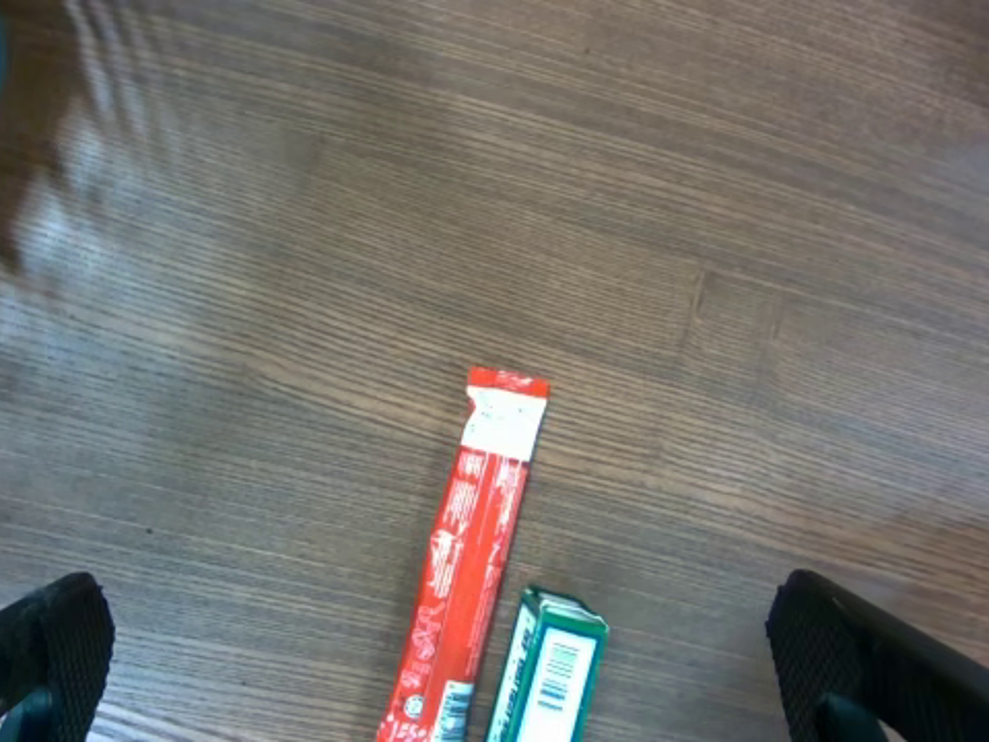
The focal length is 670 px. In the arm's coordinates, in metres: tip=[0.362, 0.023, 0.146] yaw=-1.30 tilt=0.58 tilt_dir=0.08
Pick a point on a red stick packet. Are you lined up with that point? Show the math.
Red stick packet: at (509, 398)
Spot straight below the gripper: (390, 507)
Gap right in the image ≈ 0.044 m
Gap up in the image ≈ 0.041 m
Image right, in the arm's axes = (cos(yaw), sin(yaw)) = (cos(-1.30), sin(-1.30)) = (0.267, -0.964)
Image up, in the arm's axes = (-sin(yaw), cos(yaw)) = (0.964, 0.267)
Move = gap right · image right + gap up · image up = 0.044 · (0.267, -0.964) + 0.041 · (0.964, 0.267) = (0.051, -0.031) m
New position = tip + move = (0.362, 0.023) + (0.051, -0.031) = (0.413, -0.008) m
Length of the move = √(0.051² + (-0.031)²) = 0.060 m
Lined up (within 0.02 m)? 0.060 ≥ 0.02, so no
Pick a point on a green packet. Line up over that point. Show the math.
Green packet: at (559, 631)
Spot straight below the gripper: (390, 507)
Gap right in the image ≈ 0.056 m
Gap up in the image ≈ -0.039 m
Image right, in the arm's axes = (cos(yaw), sin(yaw)) = (cos(-1.30), sin(-1.30)) = (0.267, -0.964)
Image up, in the arm's axes = (-sin(yaw), cos(yaw)) = (0.964, 0.267)
Move = gap right · image right + gap up · image up = 0.056 · (0.267, -0.964) + (-0.039) · (0.964, 0.267) = (-0.023, -0.064) m
New position = tip + move = (0.362, 0.023) + (-0.023, -0.064) = (0.339, -0.041) m
Length of the move = √((-0.023)² + (-0.064)²) = 0.068 m
Lined up before moving (within 0.02 m)? 0.068 ≥ 0.02, so no
